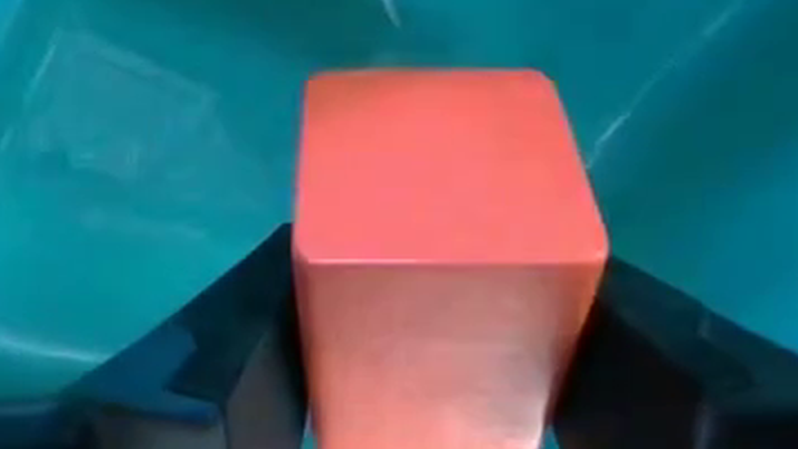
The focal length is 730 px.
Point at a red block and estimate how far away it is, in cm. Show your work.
Location: (445, 260)
Edge pixels: (296, 297), (593, 297)
Apparent span = 593 − 296 = 297 px
True span ≈ 3.1 cm
Depth = focal length × true span / apparent span = 730 × 3.1 / 297 = 7.6 cm
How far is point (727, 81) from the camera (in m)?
0.145
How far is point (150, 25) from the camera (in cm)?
11.2
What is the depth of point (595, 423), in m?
0.079
